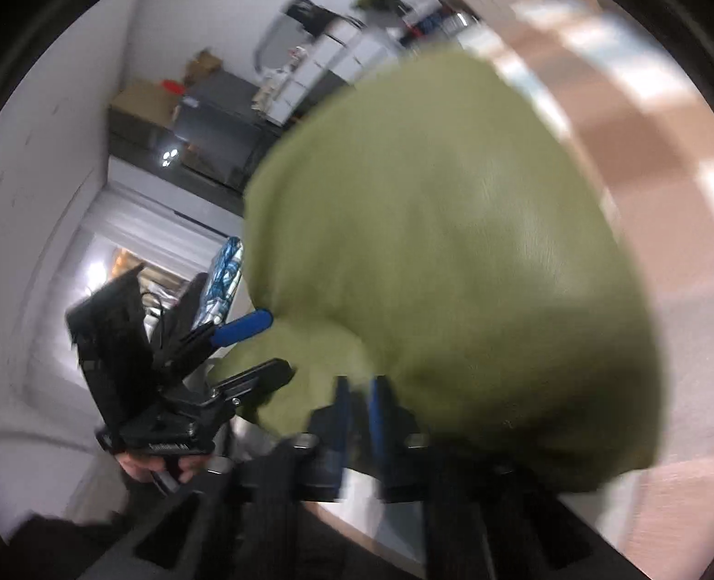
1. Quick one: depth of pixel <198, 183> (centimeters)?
It's about 247.2 cm away.
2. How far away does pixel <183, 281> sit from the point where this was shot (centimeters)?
305.2 cm from the camera.
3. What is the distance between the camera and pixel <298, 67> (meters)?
Maybe 1.334 m.
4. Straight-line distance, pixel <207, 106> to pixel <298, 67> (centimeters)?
My estimate is 79.1 cm.
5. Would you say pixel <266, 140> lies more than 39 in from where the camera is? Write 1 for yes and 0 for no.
1
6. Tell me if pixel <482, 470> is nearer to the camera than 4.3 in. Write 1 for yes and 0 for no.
1
